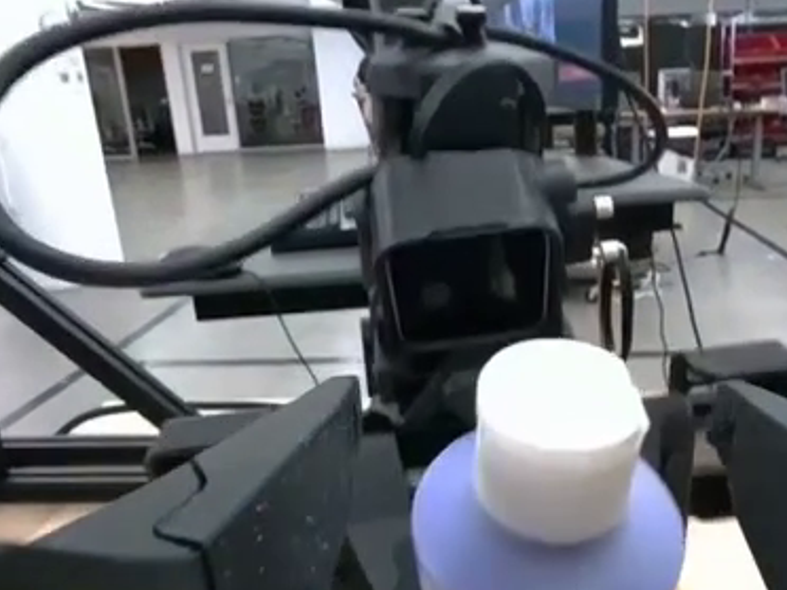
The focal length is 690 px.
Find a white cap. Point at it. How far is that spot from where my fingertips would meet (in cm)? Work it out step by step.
Where the fingertips would meet: at (540, 406), depth ~ 10.9 cm
White cap: at (561, 432), depth ~ 10.2 cm
Ahead = object depth - fingertip depth = 10.2 - 10.9 = -0.7 cm
Right of the fingertips ~ 0.3 cm
Down from the fingertips ~ 0.3 cm
Straight-line distance = sqrt(ahead**2 + right**2 + down**2) = sqrt((-0.7)**2 + 0.3**2 + 0.3**2) = 0.8 cm
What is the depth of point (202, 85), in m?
4.77
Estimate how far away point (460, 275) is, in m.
0.18
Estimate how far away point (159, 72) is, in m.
4.79
